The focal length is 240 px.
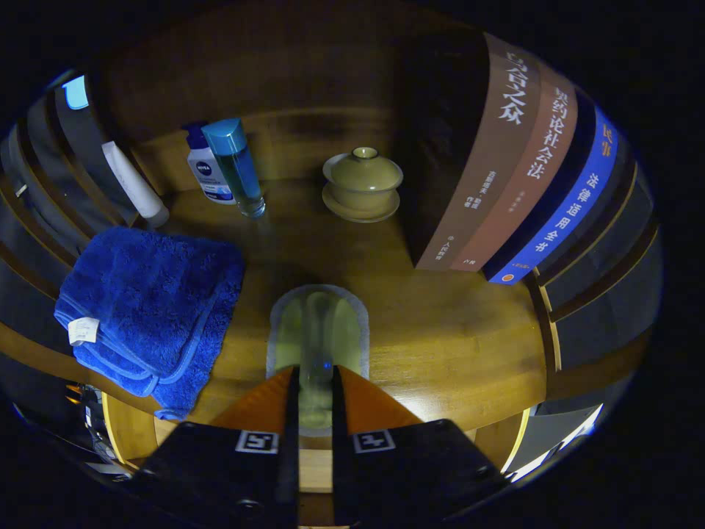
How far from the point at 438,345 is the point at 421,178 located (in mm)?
176

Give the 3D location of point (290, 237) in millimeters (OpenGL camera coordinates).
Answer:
(-66, 34, -252)

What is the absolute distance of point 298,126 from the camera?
8.92 inches

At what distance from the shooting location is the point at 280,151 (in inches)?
10.10

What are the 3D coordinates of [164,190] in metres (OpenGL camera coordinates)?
(-0.296, 0.144, -0.283)

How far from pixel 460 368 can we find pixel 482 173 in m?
0.178

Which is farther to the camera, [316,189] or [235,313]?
[316,189]

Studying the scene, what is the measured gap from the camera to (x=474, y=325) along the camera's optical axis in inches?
8.05

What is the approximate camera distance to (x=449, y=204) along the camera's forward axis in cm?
15.5

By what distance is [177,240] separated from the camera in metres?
0.173

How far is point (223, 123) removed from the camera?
158mm

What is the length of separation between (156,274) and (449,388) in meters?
0.270

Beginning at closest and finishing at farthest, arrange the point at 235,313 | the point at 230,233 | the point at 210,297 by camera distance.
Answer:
the point at 210,297
the point at 235,313
the point at 230,233

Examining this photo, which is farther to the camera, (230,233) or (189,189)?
(189,189)

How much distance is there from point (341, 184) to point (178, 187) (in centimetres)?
27.1

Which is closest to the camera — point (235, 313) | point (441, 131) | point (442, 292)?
point (441, 131)

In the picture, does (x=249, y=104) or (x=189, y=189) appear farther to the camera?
(x=189, y=189)

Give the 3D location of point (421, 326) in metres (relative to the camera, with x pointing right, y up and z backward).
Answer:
(0.064, -0.062, -0.203)

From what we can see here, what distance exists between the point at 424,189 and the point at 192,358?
26.1cm

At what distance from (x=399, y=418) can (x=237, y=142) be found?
250mm

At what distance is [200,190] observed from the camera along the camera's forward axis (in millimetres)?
301

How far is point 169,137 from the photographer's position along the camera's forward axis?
0.646 feet

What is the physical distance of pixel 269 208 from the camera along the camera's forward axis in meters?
0.276
